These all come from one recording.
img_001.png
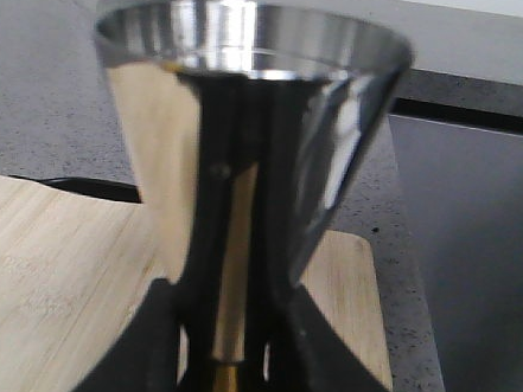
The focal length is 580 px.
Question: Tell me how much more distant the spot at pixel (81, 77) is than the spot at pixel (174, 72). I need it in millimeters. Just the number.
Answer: 457

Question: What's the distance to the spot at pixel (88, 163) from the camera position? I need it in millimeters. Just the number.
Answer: 373

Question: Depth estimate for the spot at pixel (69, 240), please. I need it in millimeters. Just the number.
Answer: 263

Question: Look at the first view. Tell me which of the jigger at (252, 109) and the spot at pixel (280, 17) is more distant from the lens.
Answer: spot at pixel (280, 17)

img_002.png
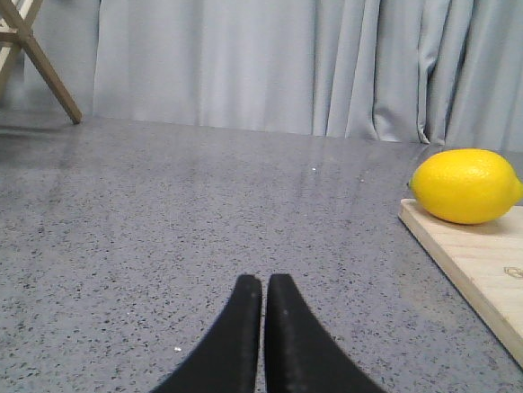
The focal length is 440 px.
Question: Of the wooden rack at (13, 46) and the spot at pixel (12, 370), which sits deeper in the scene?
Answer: wooden rack at (13, 46)

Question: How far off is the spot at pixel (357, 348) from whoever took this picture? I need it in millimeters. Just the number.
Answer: 260

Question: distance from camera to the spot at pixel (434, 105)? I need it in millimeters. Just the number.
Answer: 743

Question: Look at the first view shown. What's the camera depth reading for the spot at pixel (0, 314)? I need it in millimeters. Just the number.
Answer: 216

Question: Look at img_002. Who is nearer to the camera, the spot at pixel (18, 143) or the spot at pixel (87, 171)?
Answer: spot at pixel (87, 171)

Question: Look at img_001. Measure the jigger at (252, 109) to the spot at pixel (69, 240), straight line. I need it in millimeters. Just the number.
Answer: 216

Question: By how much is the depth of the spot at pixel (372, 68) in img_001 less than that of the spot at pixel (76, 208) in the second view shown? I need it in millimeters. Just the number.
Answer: 308

